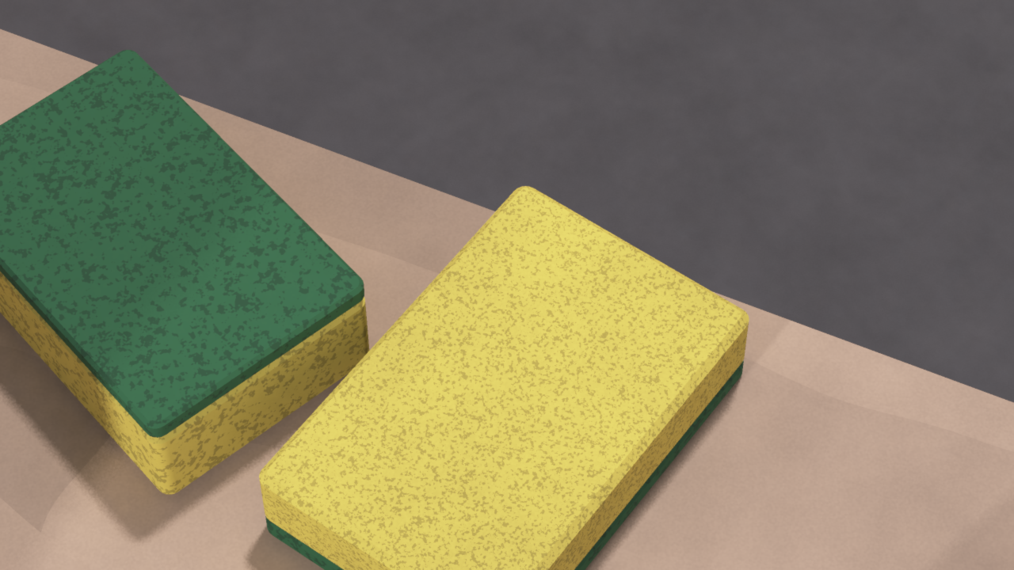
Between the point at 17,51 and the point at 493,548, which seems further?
the point at 17,51

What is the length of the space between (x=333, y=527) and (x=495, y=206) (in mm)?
1106

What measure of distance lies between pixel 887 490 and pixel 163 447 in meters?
0.175

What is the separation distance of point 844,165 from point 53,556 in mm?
1152

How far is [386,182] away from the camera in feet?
2.293

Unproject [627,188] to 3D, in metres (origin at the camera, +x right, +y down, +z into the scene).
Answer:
(0.078, -0.063, 1.720)

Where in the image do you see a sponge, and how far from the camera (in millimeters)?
(509, 405), 628 millimeters

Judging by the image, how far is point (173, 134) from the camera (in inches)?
26.21

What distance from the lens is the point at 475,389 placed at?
63.1cm

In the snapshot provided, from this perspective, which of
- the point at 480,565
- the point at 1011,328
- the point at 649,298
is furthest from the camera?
the point at 1011,328

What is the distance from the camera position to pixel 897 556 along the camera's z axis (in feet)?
2.081

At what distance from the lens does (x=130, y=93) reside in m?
0.673

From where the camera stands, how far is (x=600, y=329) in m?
0.641

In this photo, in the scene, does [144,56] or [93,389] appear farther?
[144,56]

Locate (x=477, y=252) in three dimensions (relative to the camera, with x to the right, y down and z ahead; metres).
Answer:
(-0.007, -0.008, 0.654)

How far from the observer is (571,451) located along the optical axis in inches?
24.45

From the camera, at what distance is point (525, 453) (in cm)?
62.1

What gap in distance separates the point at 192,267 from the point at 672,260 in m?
1.060
